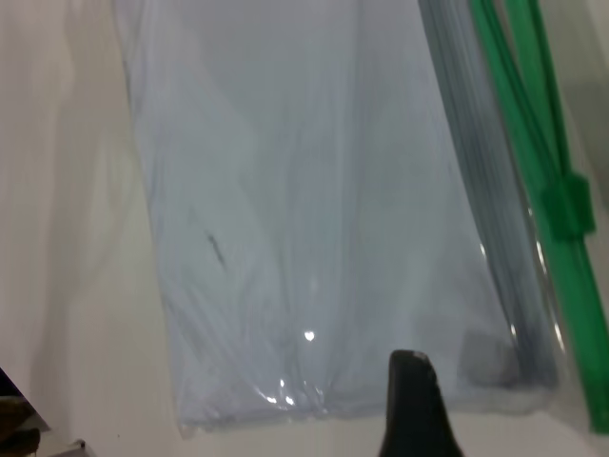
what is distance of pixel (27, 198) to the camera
44.0 centimetres
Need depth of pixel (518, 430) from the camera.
13.4 centimetres
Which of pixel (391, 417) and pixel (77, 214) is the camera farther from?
pixel (77, 214)
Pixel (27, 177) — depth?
43.6 centimetres
